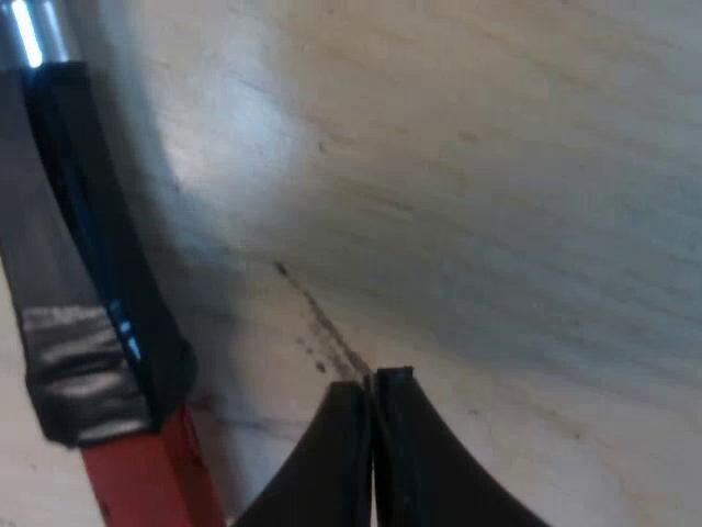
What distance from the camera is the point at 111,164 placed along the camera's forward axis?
131mm

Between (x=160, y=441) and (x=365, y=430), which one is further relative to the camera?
(x=160, y=441)

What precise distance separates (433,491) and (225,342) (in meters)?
0.09

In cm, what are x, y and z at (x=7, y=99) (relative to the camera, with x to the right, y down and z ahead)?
(-5.9, -3.0, 11.4)

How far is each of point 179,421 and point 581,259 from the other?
9.3 centimetres

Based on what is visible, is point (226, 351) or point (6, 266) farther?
point (226, 351)

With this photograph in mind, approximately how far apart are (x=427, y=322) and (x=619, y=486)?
2.61 inches

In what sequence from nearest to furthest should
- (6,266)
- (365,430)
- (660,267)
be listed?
(365,430) → (6,266) → (660,267)

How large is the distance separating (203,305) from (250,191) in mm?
29

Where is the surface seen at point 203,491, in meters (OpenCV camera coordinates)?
(-0.034, 0.047, 0.148)

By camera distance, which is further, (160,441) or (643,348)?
(643,348)

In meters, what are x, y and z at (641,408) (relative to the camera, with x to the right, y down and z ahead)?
(0.066, 0.032, 0.159)

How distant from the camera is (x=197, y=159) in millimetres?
139

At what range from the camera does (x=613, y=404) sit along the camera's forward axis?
0.16 meters

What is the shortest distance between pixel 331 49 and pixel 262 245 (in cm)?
4.3

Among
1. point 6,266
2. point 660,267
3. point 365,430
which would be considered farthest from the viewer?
point 660,267

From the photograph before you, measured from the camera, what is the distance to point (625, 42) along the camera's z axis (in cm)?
13.0

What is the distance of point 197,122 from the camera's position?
137mm

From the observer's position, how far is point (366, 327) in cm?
15.3

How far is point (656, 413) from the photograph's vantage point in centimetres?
16.0

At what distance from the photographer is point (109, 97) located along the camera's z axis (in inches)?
5.31

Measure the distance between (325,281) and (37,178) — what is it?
6.0 centimetres

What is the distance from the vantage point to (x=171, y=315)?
14.4 cm
